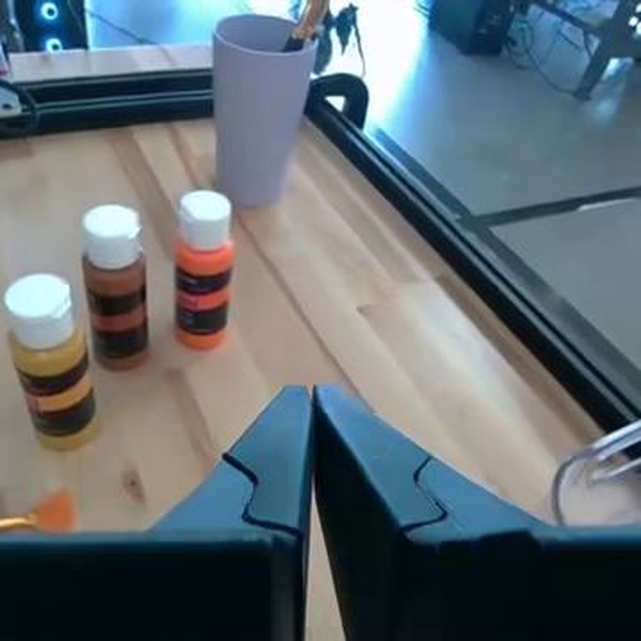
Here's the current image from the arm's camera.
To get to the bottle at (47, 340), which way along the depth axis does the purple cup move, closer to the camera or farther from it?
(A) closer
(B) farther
(A) closer
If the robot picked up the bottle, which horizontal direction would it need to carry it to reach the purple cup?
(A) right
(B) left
(A) right
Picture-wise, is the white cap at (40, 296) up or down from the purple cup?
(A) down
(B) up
(A) down
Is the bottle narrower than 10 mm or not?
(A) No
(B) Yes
(A) No
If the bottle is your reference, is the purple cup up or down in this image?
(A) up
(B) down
(A) up
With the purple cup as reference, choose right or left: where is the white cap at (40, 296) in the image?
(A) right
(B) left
(B) left
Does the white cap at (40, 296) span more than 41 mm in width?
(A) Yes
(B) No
(B) No
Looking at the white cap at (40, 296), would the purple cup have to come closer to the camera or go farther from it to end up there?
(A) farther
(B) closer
(B) closer
